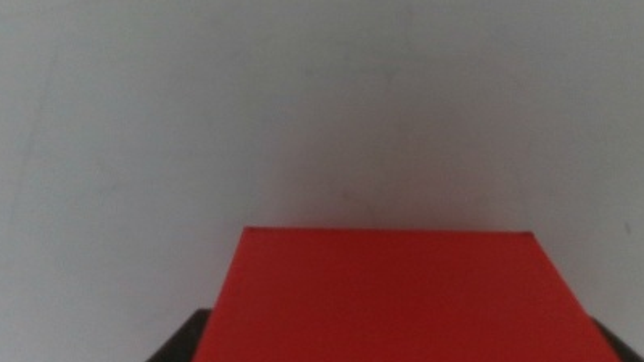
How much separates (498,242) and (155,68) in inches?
2.75

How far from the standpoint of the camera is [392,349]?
0.097 meters

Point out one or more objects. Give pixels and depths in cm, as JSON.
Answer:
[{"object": "red cube", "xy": [409, 340], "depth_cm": 9.9}]

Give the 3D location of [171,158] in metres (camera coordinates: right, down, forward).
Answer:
(-0.028, -0.004, 0.136)

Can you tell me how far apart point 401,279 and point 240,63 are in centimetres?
4.8

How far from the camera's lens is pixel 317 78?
5.16 inches

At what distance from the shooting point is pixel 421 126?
13.3cm

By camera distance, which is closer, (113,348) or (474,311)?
(474,311)

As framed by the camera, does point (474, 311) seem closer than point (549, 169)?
Yes

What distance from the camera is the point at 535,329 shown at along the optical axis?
104 millimetres

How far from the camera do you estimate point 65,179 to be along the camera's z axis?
5.40 inches

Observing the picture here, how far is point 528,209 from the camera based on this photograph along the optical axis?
0.138 metres

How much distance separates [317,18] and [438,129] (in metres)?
0.030

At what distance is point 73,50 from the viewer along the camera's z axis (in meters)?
0.130

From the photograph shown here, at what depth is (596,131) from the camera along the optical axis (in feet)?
0.435

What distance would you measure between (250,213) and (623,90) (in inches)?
2.85

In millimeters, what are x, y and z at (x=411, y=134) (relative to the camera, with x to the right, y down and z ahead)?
(16, -9, 134)
